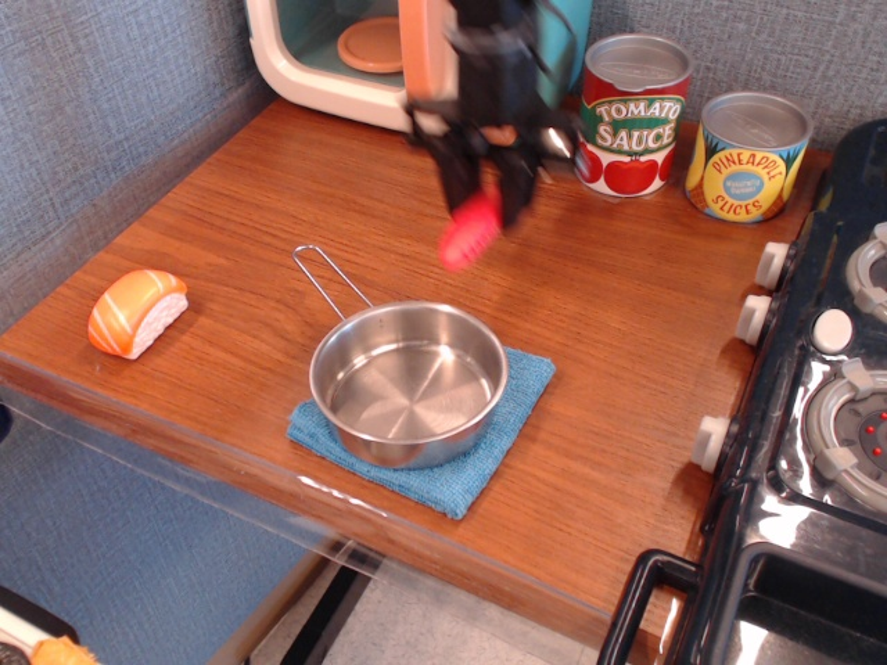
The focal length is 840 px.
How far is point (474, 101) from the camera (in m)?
0.42
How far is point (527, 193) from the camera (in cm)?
44.3
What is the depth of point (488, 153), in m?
0.45
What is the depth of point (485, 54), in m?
0.39
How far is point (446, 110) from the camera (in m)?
0.44
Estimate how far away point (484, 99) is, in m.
0.42
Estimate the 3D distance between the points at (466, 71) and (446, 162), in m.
0.05
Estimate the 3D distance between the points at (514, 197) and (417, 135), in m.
0.06
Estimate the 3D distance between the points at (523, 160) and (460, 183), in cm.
4.3
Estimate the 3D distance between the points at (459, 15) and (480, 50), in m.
0.02
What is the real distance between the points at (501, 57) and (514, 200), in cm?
7.8
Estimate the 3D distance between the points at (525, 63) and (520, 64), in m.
0.008
